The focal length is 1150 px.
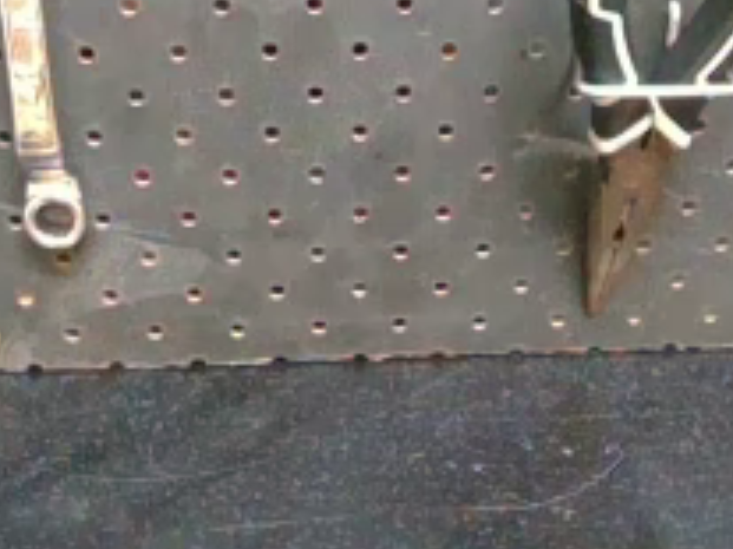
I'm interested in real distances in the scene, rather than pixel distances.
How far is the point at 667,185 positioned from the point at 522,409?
8.3 centimetres

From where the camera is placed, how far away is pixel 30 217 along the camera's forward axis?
1.131ft

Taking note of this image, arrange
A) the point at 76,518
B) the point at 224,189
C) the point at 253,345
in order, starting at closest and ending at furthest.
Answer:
the point at 76,518 → the point at 224,189 → the point at 253,345

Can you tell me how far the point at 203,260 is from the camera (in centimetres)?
36.0

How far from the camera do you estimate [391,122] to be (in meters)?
0.344

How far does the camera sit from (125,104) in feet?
1.102

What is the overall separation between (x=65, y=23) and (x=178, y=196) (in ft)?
0.200

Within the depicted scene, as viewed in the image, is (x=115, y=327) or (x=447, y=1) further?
(x=115, y=327)

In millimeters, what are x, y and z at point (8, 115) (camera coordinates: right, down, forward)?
(-104, -47, 335)

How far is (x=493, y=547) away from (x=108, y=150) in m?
0.160

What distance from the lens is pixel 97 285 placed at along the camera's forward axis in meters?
0.362

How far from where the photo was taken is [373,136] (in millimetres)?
345

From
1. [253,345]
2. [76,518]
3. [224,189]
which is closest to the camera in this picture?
[76,518]

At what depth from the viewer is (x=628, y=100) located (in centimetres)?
30.7

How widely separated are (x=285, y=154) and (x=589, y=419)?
0.408 feet

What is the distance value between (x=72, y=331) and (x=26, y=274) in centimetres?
2.4

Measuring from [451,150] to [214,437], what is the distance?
0.368 feet

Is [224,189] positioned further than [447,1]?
Yes

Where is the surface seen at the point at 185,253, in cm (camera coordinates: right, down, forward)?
(-5.6, -0.7, 35.9)

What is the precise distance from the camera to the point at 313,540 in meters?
0.312

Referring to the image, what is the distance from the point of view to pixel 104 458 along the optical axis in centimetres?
33.8

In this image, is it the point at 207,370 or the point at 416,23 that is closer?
the point at 416,23

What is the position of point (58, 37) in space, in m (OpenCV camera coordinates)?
(-0.087, -0.068, 0.325)
